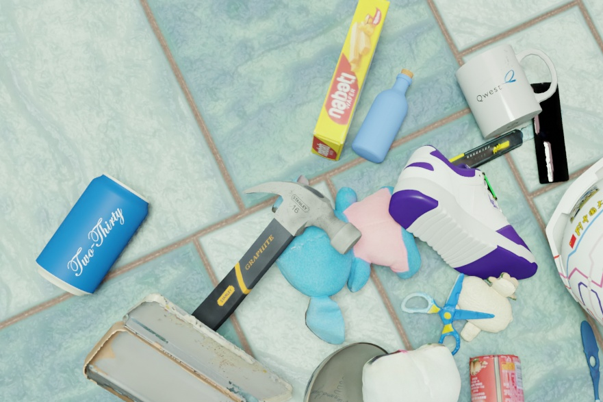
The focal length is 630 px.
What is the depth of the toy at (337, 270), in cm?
80.8
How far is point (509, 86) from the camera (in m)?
0.802
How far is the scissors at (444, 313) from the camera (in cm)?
83.3
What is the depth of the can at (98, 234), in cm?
79.4
